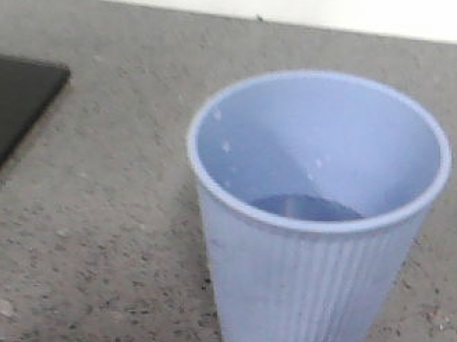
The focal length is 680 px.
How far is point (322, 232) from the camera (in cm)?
18.8
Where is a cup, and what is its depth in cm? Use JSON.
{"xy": [315, 231], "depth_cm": 18.8}
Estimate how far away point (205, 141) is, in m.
0.23
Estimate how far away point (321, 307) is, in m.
0.22
